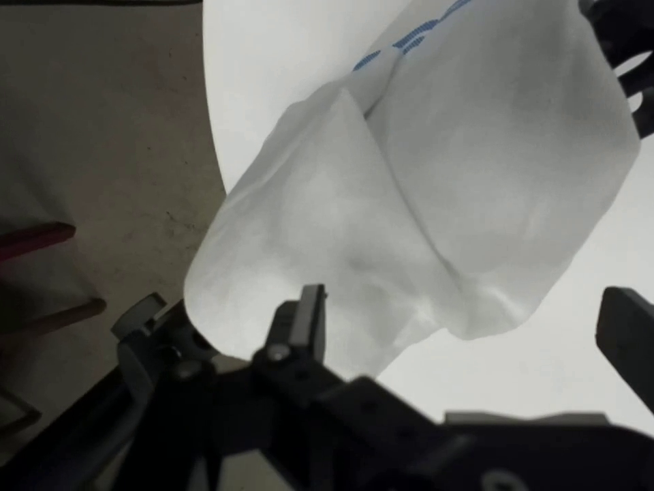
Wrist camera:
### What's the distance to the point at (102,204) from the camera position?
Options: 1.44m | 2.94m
1.44m

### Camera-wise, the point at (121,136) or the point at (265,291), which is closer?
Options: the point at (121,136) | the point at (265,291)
the point at (265,291)

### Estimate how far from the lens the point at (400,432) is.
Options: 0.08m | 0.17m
0.08m

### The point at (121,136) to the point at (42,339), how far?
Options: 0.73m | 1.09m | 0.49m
0.73m

